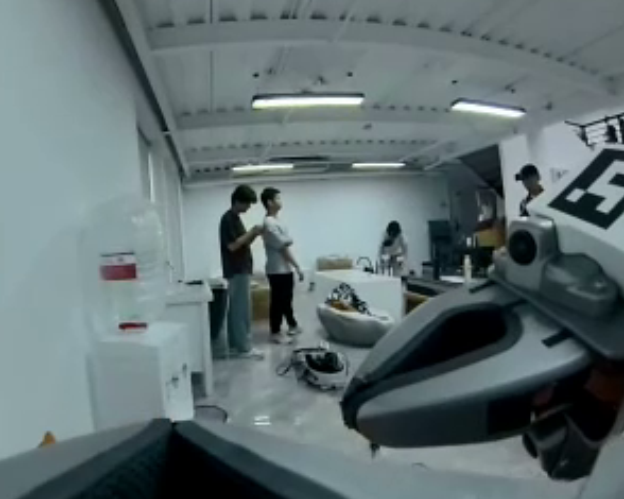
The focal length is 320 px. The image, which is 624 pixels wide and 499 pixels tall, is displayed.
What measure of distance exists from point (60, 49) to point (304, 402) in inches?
107.33

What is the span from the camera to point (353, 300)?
431.7 cm

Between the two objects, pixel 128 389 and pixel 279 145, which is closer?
pixel 128 389

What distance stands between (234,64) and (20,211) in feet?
10.646

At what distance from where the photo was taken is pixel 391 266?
18.277ft

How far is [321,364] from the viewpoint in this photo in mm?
2964

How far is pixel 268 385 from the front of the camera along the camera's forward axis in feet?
8.735

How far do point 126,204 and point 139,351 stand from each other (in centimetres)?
60.2

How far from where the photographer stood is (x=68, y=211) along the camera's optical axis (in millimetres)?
1009

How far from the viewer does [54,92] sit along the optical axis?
91.3 cm

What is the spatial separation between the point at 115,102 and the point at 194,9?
1123 millimetres

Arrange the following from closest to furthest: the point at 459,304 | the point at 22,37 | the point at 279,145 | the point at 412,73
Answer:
1. the point at 459,304
2. the point at 22,37
3. the point at 412,73
4. the point at 279,145

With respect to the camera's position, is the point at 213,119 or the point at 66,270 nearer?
the point at 66,270

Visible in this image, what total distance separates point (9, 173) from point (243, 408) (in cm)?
219.0

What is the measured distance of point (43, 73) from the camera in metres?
0.821

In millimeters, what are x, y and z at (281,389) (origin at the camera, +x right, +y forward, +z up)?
(-200, 2600, -1170)

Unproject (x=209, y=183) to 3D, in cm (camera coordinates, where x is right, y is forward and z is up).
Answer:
(-161.3, 502.0, 110.5)

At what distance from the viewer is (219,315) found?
3278 mm

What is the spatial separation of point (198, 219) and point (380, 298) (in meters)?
3.012

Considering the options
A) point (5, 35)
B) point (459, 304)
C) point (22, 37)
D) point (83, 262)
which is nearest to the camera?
point (459, 304)

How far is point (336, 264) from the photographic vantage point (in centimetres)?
578.5

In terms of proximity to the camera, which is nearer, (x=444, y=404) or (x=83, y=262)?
(x=444, y=404)

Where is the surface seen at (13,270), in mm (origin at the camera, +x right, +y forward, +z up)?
(-792, 608, -51)
